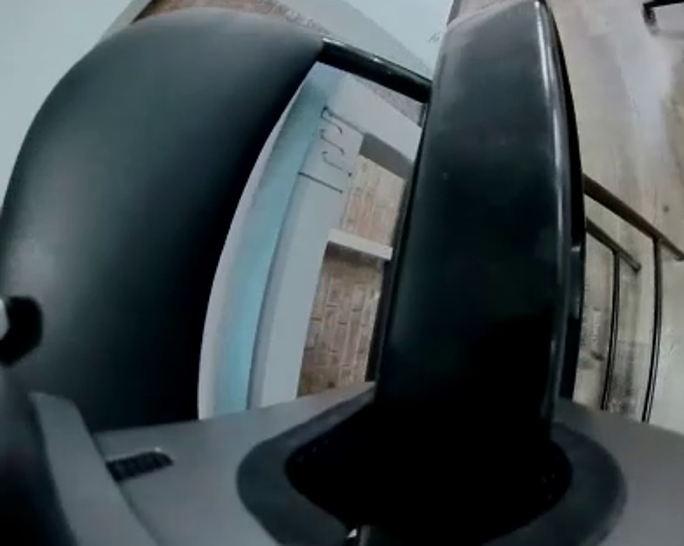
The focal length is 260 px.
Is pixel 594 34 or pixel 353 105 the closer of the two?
pixel 353 105

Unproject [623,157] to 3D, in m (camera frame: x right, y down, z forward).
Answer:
(0.769, -0.333, 0.425)

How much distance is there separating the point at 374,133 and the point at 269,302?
0.20 meters

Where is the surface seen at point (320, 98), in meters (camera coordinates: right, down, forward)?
(-0.030, -0.166, 0.234)

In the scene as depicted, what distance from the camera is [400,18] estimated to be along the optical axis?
966mm

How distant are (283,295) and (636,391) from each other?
76.6 cm

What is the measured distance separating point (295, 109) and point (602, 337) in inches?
30.69

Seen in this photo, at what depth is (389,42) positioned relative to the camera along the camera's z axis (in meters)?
1.00

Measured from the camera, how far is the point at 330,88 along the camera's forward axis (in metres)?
0.23

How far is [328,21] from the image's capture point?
3.190 feet

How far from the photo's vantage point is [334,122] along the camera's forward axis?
0.24 meters

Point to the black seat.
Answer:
(156,194)

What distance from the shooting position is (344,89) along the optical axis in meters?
0.24

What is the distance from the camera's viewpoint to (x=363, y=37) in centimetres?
101.1

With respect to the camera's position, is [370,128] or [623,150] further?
[623,150]

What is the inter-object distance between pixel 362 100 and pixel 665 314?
766mm

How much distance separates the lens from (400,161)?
286 mm

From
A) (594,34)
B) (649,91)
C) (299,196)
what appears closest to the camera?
(299,196)
